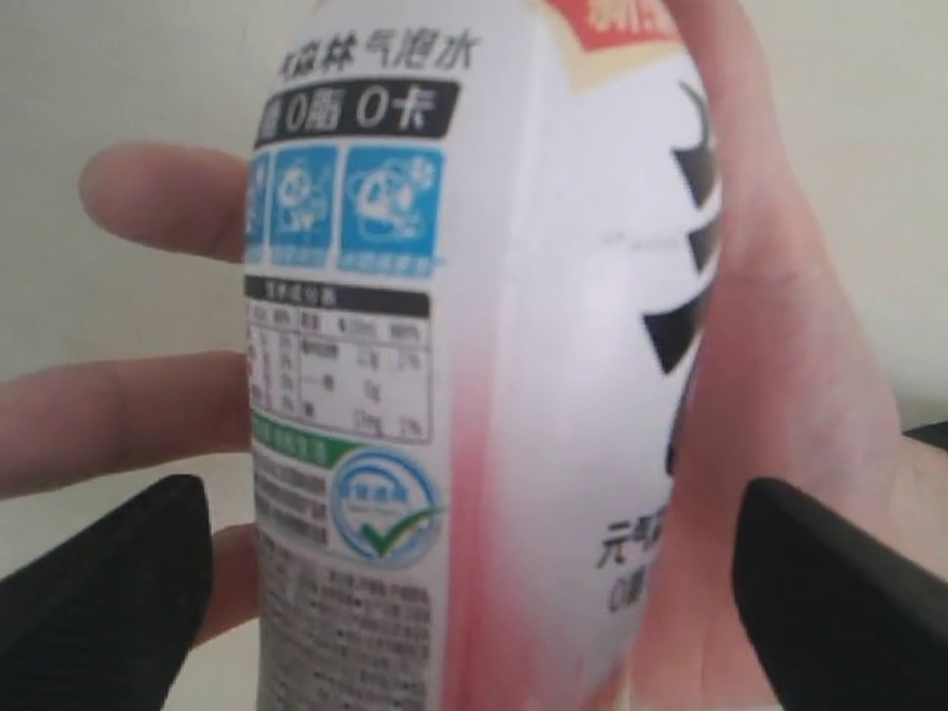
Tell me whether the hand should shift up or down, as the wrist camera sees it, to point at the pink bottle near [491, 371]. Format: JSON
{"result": "up"}
